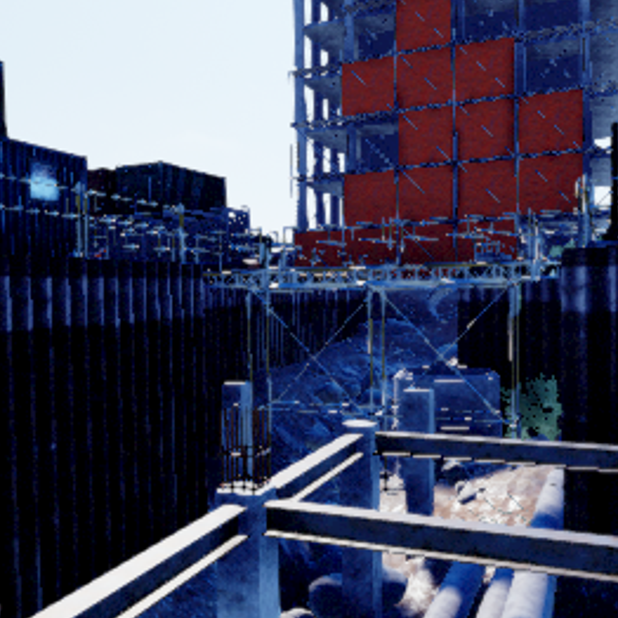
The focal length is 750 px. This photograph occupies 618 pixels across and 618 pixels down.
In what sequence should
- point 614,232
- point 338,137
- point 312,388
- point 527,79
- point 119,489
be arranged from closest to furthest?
point 119,489 → point 614,232 → point 312,388 → point 527,79 → point 338,137

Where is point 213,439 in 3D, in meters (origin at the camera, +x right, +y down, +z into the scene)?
(-3.53, 4.66, 26.62)

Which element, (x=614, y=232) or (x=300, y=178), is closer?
(x=614, y=232)

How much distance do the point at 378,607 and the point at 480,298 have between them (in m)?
15.2

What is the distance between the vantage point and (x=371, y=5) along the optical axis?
184 ft

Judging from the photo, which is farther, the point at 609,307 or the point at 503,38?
the point at 503,38

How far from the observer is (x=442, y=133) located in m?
53.6

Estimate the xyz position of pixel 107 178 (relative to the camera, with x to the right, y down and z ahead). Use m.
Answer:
(-9.57, -6.13, 34.51)

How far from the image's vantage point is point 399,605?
1674 cm

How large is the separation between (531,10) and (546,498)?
48.0 meters

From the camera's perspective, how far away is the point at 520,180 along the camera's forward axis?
5196cm

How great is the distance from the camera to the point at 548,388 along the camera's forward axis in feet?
87.2

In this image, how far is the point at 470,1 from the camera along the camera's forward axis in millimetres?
55550

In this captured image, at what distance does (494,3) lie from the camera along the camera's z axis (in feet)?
185

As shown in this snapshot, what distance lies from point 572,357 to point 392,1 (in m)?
46.4

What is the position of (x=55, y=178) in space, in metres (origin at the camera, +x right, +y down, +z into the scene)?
(-5.74, -2.94, 16.40)

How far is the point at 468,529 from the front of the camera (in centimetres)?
851

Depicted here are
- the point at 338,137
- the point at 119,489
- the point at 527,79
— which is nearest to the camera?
the point at 119,489

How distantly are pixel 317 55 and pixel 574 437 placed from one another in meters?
53.1

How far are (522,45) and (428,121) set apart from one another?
7.87 metres

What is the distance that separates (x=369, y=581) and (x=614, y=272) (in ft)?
24.0

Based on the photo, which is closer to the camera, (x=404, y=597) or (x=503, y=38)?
(x=404, y=597)

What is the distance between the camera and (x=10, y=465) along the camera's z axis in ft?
37.9
